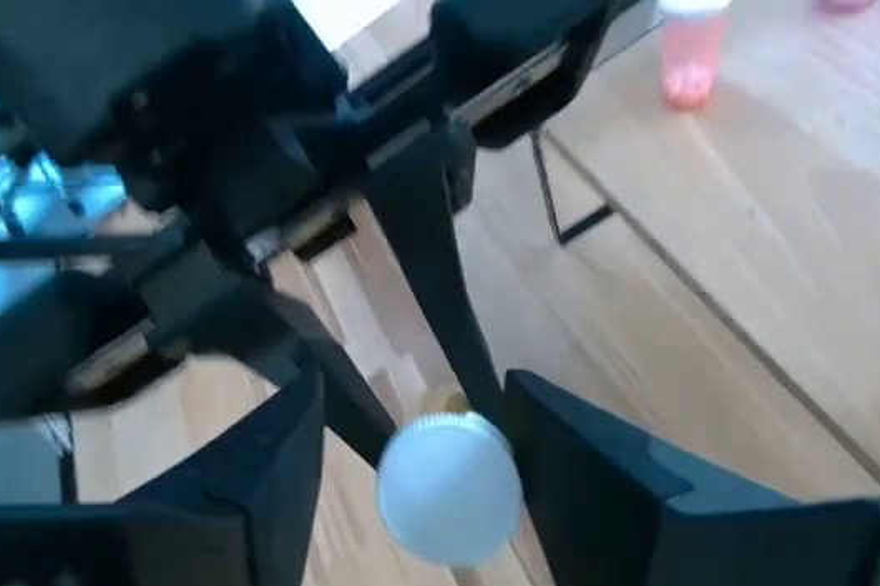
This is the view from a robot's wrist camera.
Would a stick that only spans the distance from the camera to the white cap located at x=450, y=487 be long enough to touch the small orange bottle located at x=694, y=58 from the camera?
No.
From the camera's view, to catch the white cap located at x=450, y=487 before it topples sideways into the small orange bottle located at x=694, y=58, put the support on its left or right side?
Right.
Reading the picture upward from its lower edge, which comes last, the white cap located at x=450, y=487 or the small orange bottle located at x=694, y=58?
The small orange bottle.
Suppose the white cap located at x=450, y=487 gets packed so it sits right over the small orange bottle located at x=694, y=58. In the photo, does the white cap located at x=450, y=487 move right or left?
Right.
